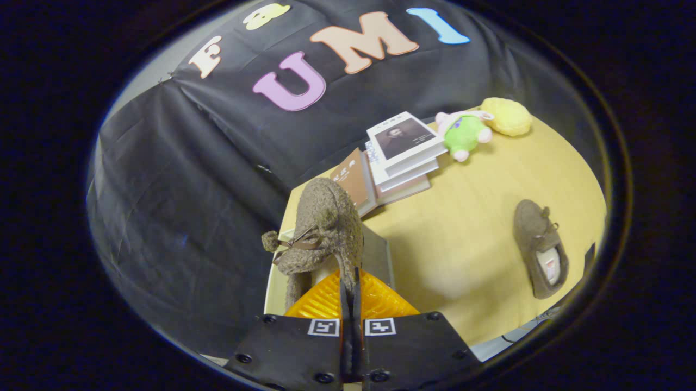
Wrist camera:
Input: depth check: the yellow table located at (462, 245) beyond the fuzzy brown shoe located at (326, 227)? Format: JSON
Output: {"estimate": true}
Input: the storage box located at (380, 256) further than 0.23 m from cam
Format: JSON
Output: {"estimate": true}
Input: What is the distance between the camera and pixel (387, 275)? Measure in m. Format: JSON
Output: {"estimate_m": 0.334}
